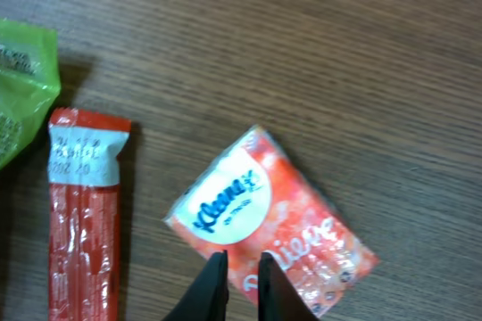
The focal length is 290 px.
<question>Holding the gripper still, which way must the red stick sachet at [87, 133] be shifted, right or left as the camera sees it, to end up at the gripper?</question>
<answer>Right</answer>
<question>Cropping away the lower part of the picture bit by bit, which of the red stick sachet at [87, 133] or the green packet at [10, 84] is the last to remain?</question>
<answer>The green packet</answer>
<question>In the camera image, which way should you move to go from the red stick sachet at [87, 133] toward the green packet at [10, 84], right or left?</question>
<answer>Left</answer>
